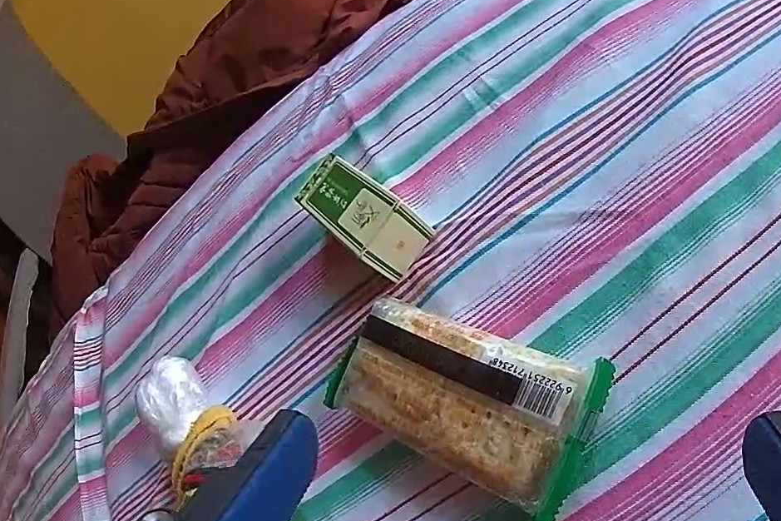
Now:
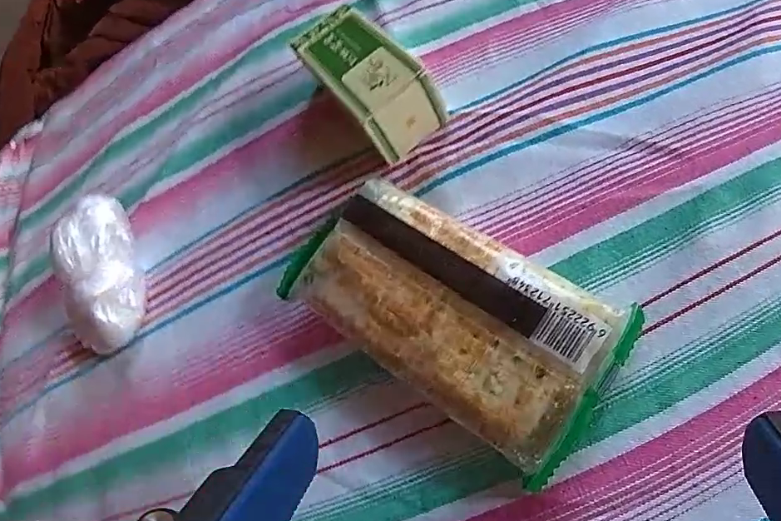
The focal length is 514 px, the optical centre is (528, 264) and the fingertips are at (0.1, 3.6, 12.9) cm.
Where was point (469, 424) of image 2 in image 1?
[480, 482]
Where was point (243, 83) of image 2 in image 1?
[269, 233]
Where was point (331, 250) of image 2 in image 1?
[357, 364]
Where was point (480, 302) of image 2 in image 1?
[470, 384]
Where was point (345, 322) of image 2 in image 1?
[378, 418]
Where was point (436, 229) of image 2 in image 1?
[431, 331]
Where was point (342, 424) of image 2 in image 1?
[392, 500]
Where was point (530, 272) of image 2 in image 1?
[506, 352]
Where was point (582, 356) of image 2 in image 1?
[555, 412]
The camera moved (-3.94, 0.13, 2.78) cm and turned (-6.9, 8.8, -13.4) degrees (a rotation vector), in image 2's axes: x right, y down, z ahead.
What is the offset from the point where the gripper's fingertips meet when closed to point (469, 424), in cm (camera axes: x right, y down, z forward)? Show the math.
Match in image 1: (480, 482)
Lens distortion: small
With the camera's turn undone = (480, 482) rotated by (6.9, -8.8, 13.4) degrees = (361, 393)
Shift in x = 361 − 469 = -108 px
Pixels from centre = 361 − 528 = -167 px
Depth = (focal length × move right − pixels from centre × move ahead) / shift = (514 × (-3.94) − (-167) × 2.78) / (-108) = (-2025.16 − (-464.26)) / (-108) = -1560.9 / (-108) = 14.5 cm
Right of the camera ≈ -1.7 cm
Down from the camera ≈ 4.7 cm
From the fingertips = (right, down, depth) − fingertips = (-1.7, 4.7, 14.5) − (0.1, 3.6, 12.9) = (-1.8, 1.1, 1.6) cm
If I closed now, would that point be between the fingertips? maybe
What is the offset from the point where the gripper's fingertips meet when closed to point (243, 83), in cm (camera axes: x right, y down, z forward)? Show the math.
Match in image 1: (269, 233)
Lens distortion: too large to triangulate
Estimated depth ≈ 22.2 cm
Right of the camera ≈ -14.7 cm
Down from the camera ≈ -9.3 cm
From the fingertips = (right, down, depth) − fingertips = (-14.7, -9.3, 22.2) − (0.1, 3.6, 12.9) = (-14.8, -12.9, 9.3) cm
If I closed now, would that point be between the fingertips? no
